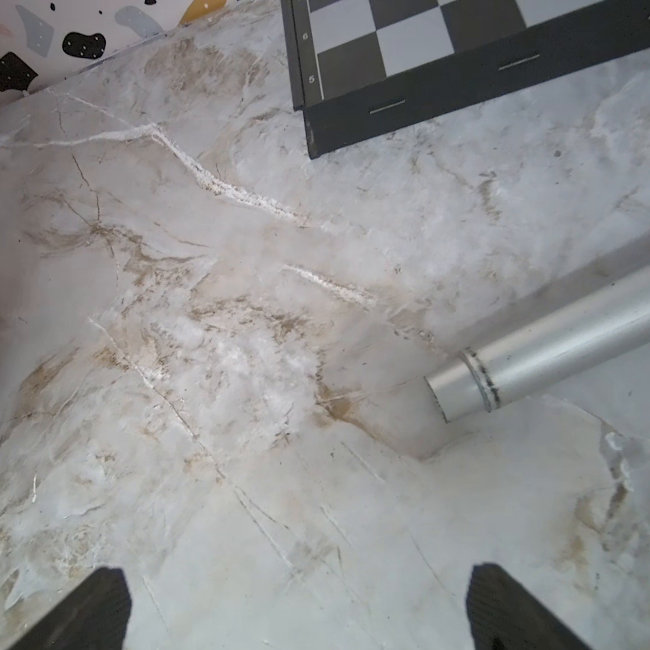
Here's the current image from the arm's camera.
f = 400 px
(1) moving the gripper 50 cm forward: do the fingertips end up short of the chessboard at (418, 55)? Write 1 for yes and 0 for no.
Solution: 0
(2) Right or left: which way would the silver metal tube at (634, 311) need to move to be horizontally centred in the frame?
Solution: left
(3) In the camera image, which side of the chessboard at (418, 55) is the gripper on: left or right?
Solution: left
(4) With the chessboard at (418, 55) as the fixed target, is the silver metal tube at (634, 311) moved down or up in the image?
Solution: up
